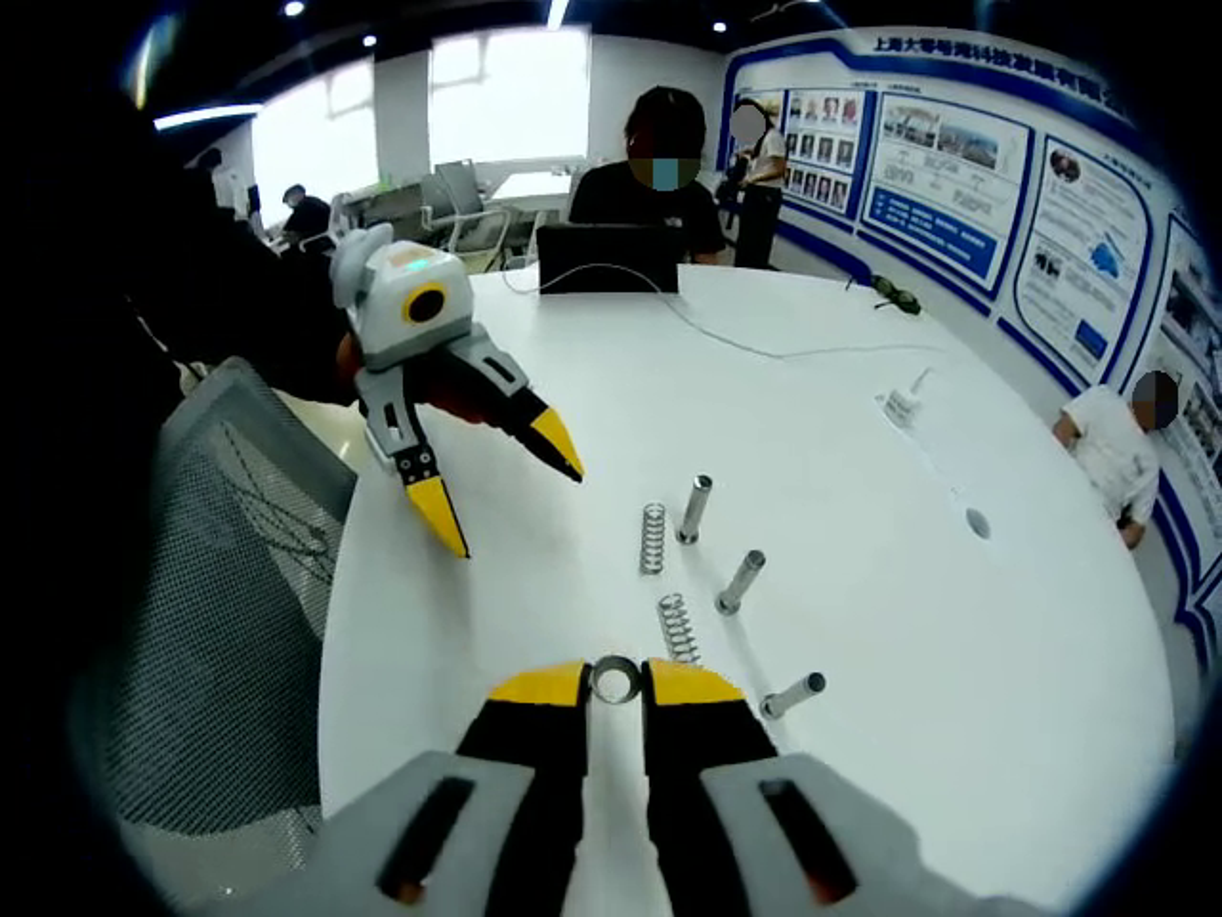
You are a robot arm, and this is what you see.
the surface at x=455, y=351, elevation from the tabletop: 11 cm.
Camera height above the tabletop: 24 cm.
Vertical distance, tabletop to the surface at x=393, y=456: 9 cm.
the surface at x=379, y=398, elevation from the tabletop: 11 cm.
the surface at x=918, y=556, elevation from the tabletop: 0 cm.
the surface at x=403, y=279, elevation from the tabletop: 18 cm.
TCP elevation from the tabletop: 10 cm.
